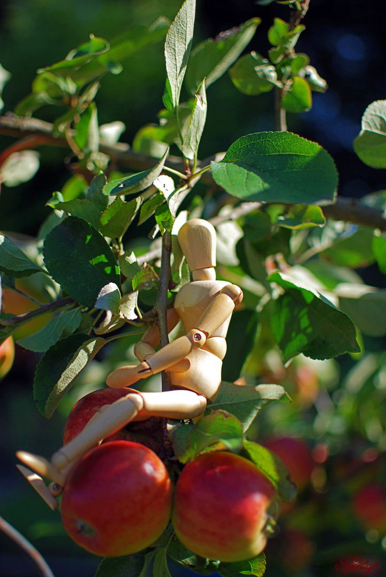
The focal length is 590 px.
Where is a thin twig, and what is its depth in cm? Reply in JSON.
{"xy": [164, 300], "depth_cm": 34.1}
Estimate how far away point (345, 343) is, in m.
0.380
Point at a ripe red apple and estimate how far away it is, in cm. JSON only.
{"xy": [117, 499], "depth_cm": 28.1}
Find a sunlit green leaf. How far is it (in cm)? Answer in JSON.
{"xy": [277, 170], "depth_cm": 33.0}
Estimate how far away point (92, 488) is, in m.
0.282
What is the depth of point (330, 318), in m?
0.393
